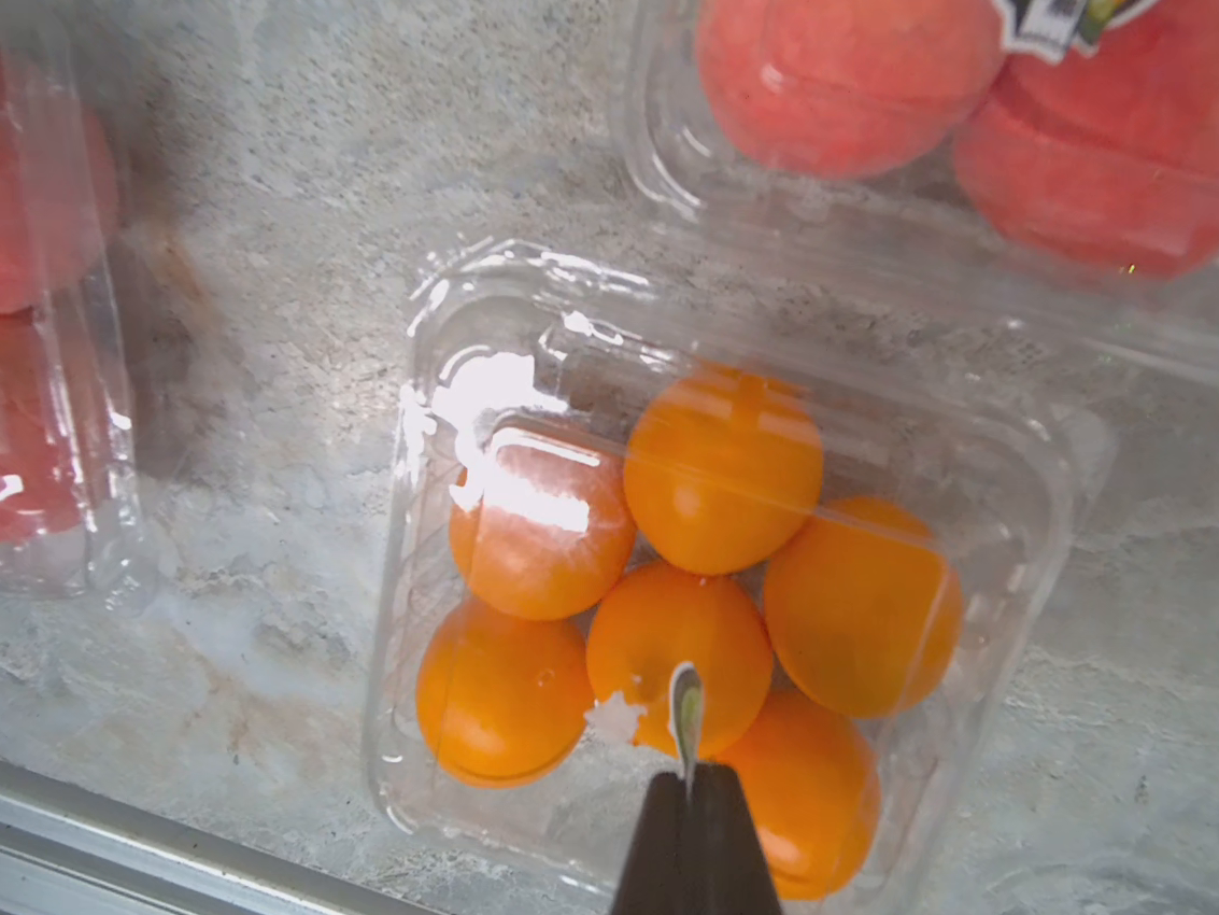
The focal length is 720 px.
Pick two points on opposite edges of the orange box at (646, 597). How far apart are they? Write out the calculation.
True size ≈ 13.2 cm
Edges: (391, 521), (998, 704)
Size in pixels = √((998 - 391)² + (704 - 521)²) = 634 px
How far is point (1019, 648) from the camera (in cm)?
14.6
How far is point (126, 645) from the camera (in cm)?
17.4
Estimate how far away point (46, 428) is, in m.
0.132
